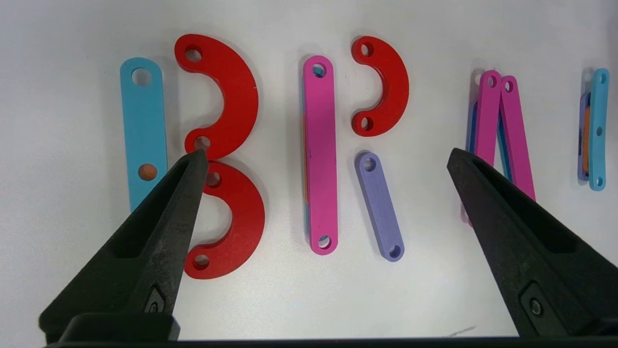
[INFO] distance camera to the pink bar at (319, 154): 20.6 cm
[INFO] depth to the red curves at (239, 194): 19.1 cm
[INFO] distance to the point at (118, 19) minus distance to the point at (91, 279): 10.0 cm
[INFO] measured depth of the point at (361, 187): 22.7 cm
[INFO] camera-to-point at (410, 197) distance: 24.6 cm
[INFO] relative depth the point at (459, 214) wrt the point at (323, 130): 6.0 cm
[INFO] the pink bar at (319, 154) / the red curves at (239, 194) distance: 5.8 cm
